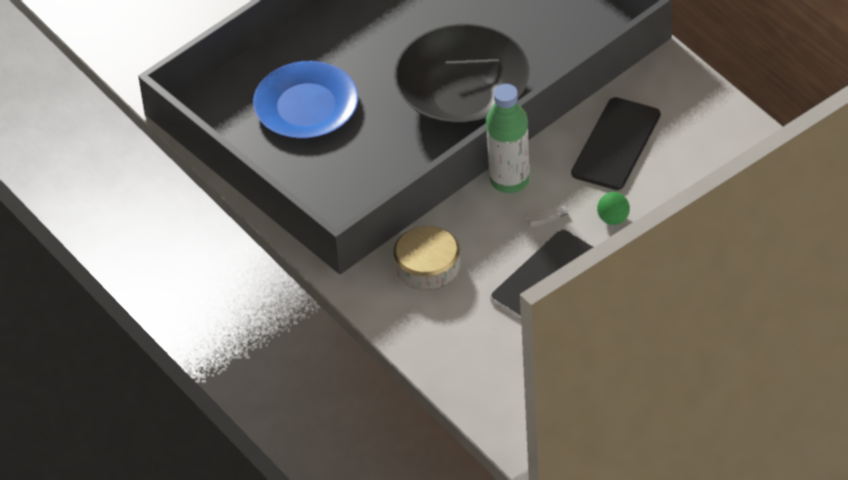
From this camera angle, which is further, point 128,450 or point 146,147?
point 146,147

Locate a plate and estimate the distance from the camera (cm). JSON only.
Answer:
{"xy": [305, 99], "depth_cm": 454.8}

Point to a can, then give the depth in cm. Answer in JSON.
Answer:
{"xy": [427, 257], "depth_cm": 431.6}

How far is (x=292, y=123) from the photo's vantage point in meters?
4.520

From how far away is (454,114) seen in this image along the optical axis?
14.815 ft

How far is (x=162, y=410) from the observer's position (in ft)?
13.785

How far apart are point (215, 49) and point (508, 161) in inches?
18.14

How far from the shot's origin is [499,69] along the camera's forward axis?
14.937 feet

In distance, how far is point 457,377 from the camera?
13.878ft

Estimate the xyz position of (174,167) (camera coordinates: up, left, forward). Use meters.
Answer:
(0.122, 0.419, 5.691)

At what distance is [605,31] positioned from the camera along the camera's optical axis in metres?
4.608

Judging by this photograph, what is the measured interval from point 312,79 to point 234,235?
1.051m

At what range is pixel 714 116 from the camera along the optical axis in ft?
14.758

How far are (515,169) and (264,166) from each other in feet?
1.113

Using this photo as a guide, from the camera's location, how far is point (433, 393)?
4.215 meters

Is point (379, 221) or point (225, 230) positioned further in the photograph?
point (225, 230)

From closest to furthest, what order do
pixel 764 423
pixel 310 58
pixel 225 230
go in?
1. pixel 764 423
2. pixel 310 58
3. pixel 225 230

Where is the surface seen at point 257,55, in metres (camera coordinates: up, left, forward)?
(0.251, 0.226, 4.612)

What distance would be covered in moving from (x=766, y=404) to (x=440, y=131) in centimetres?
58.7
